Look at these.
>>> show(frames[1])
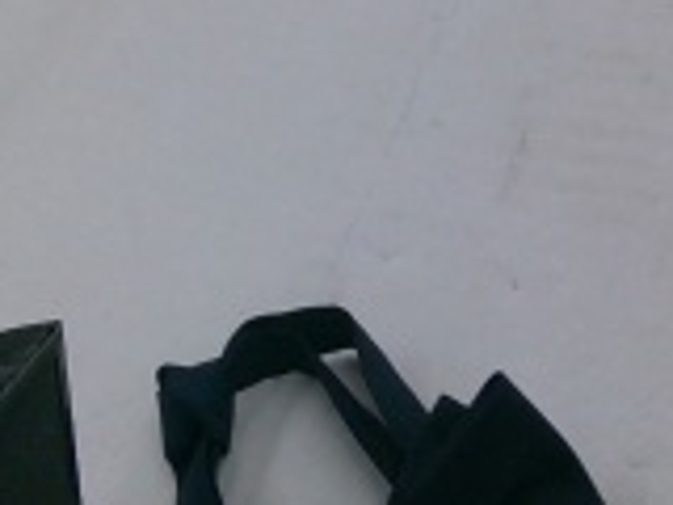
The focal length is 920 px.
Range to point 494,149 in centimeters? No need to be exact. About 28 centimetres.
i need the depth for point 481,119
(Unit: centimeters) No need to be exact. About 28 centimetres.
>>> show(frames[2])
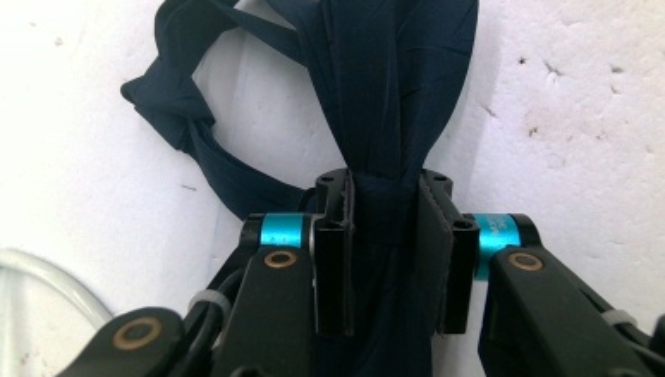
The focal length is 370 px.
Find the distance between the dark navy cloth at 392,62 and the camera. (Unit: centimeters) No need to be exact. About 8 centimetres.
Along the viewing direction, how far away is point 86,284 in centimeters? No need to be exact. About 13 centimetres.
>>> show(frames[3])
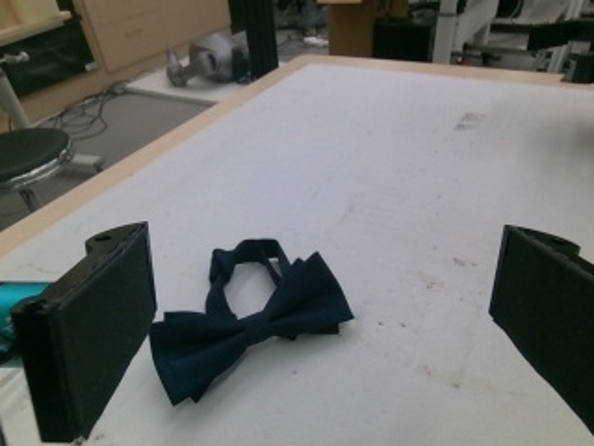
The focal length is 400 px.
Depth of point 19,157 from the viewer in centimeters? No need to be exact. About 102 centimetres.
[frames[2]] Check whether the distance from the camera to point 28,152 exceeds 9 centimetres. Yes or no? Yes.
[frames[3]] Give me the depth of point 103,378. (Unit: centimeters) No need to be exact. About 7 centimetres.
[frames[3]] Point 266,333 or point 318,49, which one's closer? Point 266,333.
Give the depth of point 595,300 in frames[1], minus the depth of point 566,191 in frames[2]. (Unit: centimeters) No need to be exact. 14 centimetres.
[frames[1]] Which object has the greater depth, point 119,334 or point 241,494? Point 119,334.
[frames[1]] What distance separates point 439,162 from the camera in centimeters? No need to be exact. About 28 centimetres.
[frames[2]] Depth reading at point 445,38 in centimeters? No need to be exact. About 9 centimetres.
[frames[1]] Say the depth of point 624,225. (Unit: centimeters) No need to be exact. About 25 centimetres.
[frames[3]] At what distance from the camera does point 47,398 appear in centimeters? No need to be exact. About 6 centimetres.
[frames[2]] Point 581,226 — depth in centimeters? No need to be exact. About 10 centimetres.
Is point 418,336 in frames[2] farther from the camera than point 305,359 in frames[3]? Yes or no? No.
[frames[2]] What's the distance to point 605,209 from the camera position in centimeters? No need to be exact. About 10 centimetres.
